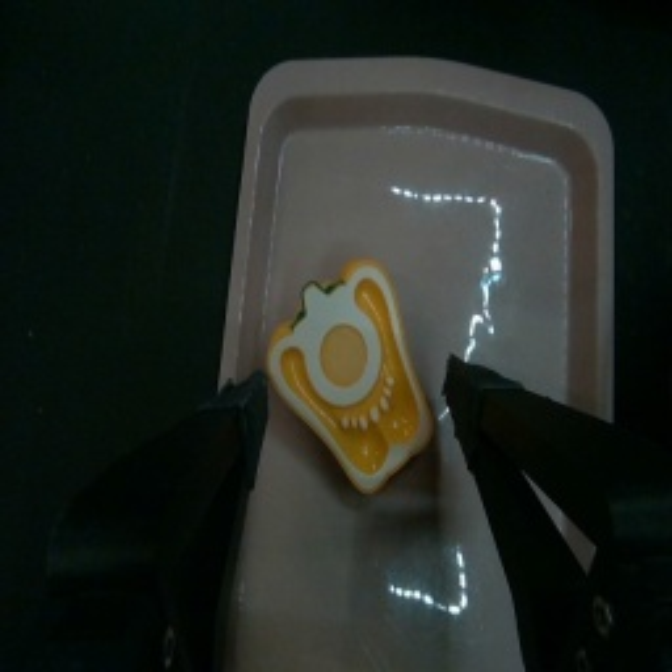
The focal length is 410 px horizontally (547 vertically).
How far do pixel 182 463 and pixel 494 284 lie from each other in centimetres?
14.4

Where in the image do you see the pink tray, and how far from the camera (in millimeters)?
(523, 237), 184 millimeters

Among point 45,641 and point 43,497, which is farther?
point 43,497

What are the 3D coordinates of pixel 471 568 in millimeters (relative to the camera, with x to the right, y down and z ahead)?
(55, 71, 167)

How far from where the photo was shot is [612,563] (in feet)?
0.233

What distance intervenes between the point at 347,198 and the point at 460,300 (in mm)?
61

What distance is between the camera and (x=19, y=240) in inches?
7.48

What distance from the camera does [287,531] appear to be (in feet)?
0.559

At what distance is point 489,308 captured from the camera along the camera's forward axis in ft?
0.589

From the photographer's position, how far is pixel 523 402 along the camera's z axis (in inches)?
4.15

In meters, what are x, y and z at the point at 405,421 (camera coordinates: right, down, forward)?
(0.026, 0.024, 0.155)

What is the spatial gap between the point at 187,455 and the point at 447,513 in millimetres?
118

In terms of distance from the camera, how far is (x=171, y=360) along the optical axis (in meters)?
0.180

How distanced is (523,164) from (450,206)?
3.8cm

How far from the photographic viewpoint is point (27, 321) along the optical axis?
18.4cm

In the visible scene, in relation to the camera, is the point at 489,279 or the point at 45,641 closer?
the point at 45,641

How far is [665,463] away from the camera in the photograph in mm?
77

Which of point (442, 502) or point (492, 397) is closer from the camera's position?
point (492, 397)
